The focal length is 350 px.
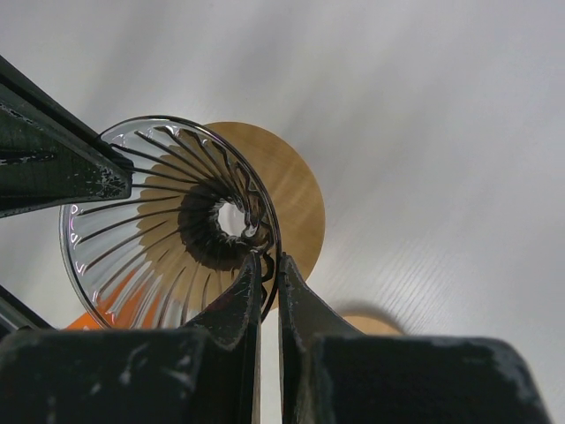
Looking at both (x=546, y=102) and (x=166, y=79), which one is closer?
(x=546, y=102)

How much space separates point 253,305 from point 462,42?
0.33m

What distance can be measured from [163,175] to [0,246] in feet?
1.19

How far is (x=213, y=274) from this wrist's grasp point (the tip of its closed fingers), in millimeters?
68

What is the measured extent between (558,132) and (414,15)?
16.7cm

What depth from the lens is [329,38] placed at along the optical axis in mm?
333

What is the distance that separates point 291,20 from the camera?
1.110 feet

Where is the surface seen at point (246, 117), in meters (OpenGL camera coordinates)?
(-0.036, 0.099, -0.351)

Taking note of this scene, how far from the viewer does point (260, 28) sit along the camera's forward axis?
0.34 m

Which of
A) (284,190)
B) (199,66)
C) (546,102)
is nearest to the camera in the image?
(284,190)

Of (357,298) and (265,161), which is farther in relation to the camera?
(357,298)

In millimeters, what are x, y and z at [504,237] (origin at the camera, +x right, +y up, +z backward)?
(204, -20, -314)

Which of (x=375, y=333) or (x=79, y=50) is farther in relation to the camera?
(x=79, y=50)

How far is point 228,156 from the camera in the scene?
0.572 feet

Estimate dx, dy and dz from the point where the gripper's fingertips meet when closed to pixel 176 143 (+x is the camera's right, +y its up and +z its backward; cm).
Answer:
(-4.9, 5.6, -2.2)

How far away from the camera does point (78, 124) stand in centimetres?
14.8

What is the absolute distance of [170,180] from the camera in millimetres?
187

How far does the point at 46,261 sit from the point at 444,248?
0.44m

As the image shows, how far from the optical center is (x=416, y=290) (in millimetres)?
330

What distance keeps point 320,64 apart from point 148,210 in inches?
9.12

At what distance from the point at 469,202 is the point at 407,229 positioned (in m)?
0.06

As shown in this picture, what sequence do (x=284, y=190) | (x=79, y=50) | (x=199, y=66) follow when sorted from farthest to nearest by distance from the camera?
1. (x=79, y=50)
2. (x=199, y=66)
3. (x=284, y=190)

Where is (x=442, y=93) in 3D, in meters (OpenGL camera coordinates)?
(0.148, 0.113, -0.317)

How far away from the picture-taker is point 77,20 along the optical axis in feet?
1.25

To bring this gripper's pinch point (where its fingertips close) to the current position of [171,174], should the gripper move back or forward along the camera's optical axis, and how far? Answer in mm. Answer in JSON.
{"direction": "forward", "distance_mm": 36}

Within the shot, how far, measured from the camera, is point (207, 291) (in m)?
0.20

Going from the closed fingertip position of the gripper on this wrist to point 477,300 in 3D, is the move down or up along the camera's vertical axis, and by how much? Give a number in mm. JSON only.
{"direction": "down", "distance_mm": 60}
